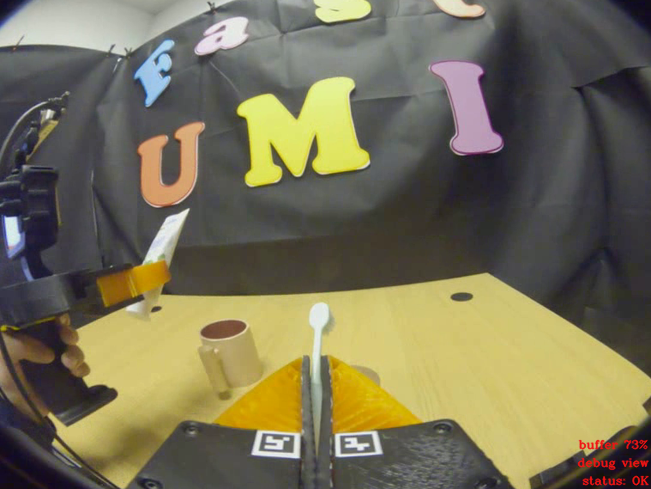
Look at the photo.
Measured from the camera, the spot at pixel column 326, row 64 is 66 cm away.
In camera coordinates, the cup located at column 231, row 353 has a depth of 33 cm.
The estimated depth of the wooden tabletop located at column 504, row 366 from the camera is 30 cm.
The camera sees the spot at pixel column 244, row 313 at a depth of 68 cm.
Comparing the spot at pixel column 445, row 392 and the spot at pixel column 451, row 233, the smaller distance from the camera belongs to the spot at pixel column 445, row 392.
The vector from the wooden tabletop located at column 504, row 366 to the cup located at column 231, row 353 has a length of 39 cm.
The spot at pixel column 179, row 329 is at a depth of 59 cm.
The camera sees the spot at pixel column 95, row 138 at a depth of 83 cm.
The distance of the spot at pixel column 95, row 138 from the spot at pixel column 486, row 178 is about 154 cm.
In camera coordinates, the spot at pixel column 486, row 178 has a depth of 61 cm.
